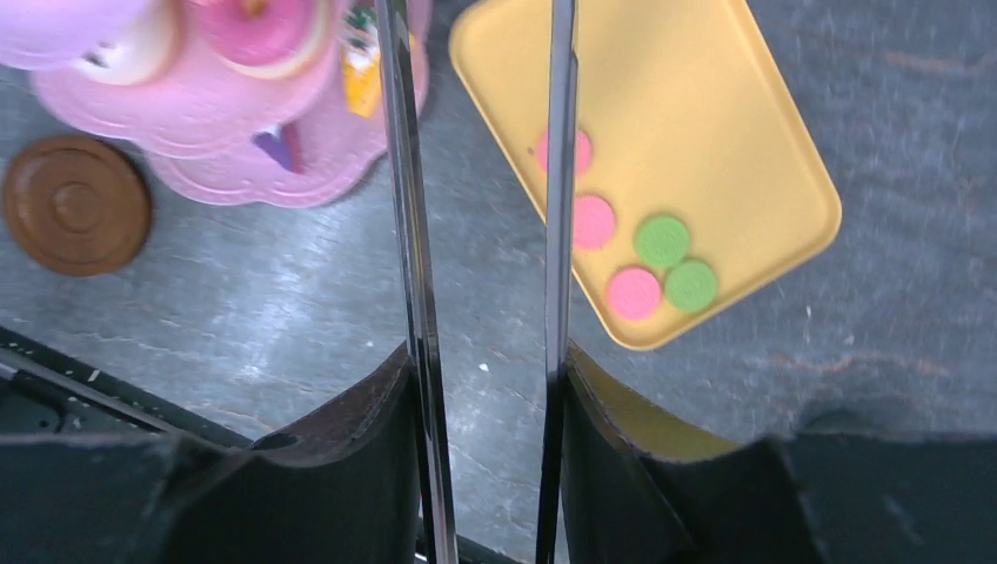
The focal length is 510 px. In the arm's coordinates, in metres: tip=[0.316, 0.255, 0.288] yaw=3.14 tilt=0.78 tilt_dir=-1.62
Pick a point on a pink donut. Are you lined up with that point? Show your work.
Pink donut: pixel (258, 40)
Spot straight below the gripper: (479, 269)
Error right in the image ~ -0.114 m
Error up in the image ~ 0.133 m
Image right, in the arm's axes = (cos(yaw), sin(yaw)) = (cos(3.14), sin(3.14)) = (-1.000, 0.002)
Image up, in the arm's axes = (-sin(yaw), cos(yaw)) = (-0.002, -1.000)
Move = error right * image right + error up * image up = -0.114 * (-1.000, 0.002) + 0.133 * (-0.002, -1.000) = (0.114, -0.133) m
Target = tip + move = (0.316, 0.255) + (0.114, -0.133) = (0.430, 0.122) m
Length of the move = sqrt(0.114**2 + (-0.133)**2) = 0.175 m
Lined up (within 0.02 m)? 0.175 >= 0.02, so no
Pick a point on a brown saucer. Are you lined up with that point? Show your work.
Brown saucer: pixel (78, 208)
Spot straight below the gripper: (479, 269)
Error right in the image ~ -0.316 m
Error up in the image ~ 0.054 m
Image right, in the arm's axes = (cos(yaw), sin(yaw)) = (cos(3.14), sin(3.14)) = (-1.000, 0.002)
Image up, in the arm's axes = (-sin(yaw), cos(yaw)) = (-0.002, -1.000)
Move = error right * image right + error up * image up = -0.316 * (-1.000, 0.002) + 0.054 * (-0.002, -1.000) = (0.316, -0.055) m
Target = tip + move = (0.316, 0.255) + (0.316, -0.055) = (0.632, 0.200) m
Length of the move = sqrt(0.316**2 + (-0.055)**2) = 0.321 m
Lined up (within 0.02 m)? 0.321 >= 0.02, so no
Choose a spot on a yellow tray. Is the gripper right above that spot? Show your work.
Yellow tray: pixel (704, 152)
Spot straight below the gripper: (479, 269)
Error right in the image ~ 0.186 m
Error up in the image ~ 0.094 m
Image right, in the arm's axes = (cos(yaw), sin(yaw)) = (cos(3.14), sin(3.14)) = (-1.000, 0.002)
Image up, in the arm's axes = (-sin(yaw), cos(yaw)) = (-0.002, -1.000)
Move = error right * image right + error up * image up = 0.186 * (-1.000, 0.002) + 0.094 * (-0.002, -1.000) = (-0.186, -0.094) m
Target = tip + move = (0.316, 0.255) + (-0.186, -0.094) = (0.130, 0.161) m
Length of the move = sqrt((-0.186)**2 + (-0.094)**2) = 0.208 m
Lined up (within 0.02 m)? 0.208 >= 0.02, so no
